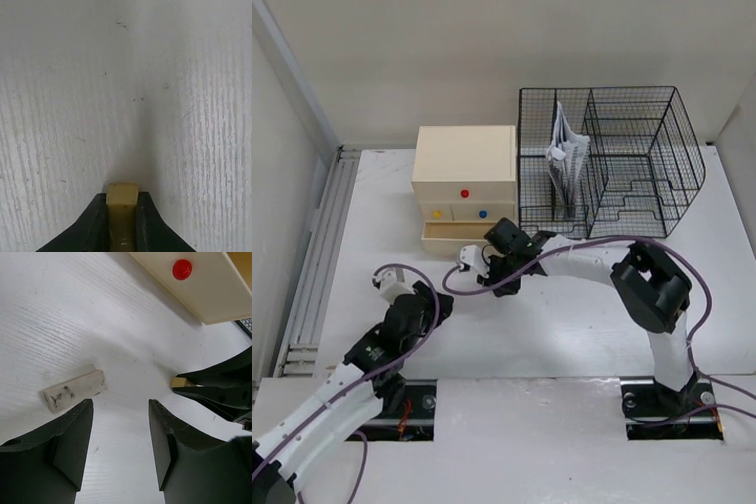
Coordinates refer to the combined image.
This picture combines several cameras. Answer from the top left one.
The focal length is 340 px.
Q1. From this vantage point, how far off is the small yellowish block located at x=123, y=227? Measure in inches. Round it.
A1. 5 inches

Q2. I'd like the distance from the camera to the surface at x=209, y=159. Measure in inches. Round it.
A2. 6 inches

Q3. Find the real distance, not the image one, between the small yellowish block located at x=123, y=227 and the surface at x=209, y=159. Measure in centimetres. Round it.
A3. 5 centimetres

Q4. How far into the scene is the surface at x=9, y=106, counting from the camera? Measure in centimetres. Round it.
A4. 14 centimetres

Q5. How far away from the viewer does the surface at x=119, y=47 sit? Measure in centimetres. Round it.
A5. 13 centimetres

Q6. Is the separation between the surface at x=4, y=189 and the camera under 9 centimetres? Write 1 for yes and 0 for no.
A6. 0

